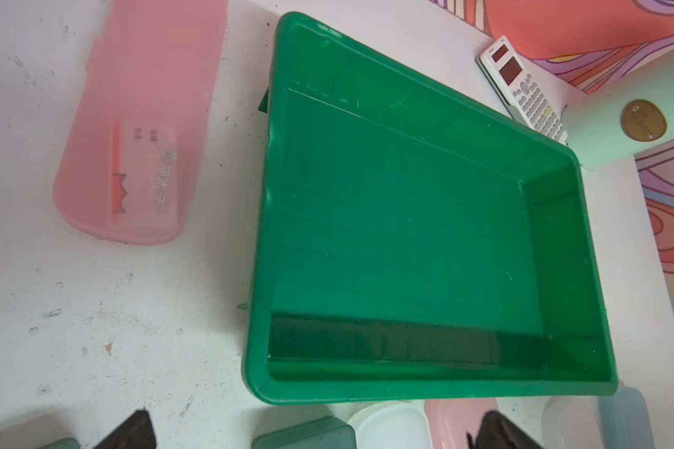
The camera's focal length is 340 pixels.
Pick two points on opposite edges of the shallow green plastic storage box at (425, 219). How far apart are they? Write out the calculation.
True size ~ 23.9 cm
Endpoints: (421, 75), (430, 398)
Size in pixels = sqrt((430 - 421)**2 + (398 - 75)**2) = 323 px
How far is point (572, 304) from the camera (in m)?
0.36
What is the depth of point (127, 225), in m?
0.20
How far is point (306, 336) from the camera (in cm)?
25.4
